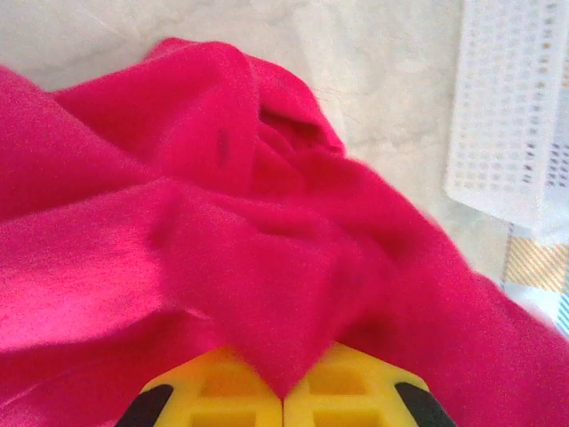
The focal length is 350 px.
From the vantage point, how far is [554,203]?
480mm

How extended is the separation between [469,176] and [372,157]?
0.138 m

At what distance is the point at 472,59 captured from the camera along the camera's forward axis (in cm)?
36.4

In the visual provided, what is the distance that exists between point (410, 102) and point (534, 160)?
0.121 metres

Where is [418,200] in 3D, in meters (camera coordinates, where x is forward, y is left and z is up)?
(0.373, -0.149, 0.015)

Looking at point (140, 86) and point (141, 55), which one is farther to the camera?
point (141, 55)

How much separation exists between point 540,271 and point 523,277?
0.030m

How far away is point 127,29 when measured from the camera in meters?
0.167

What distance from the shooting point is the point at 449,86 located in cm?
38.5

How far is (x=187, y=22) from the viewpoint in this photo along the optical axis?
18.5 centimetres

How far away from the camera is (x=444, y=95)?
1.248 feet

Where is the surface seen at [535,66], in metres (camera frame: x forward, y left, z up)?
(0.305, -0.227, 0.131)

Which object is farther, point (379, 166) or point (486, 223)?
point (486, 223)

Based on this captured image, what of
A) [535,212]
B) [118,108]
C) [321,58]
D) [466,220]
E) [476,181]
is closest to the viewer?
[118,108]

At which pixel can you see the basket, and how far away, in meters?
[507,116], 0.331 meters

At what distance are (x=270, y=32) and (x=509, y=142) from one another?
0.834 ft

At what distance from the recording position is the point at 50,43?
148 millimetres

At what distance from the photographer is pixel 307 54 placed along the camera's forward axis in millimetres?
243
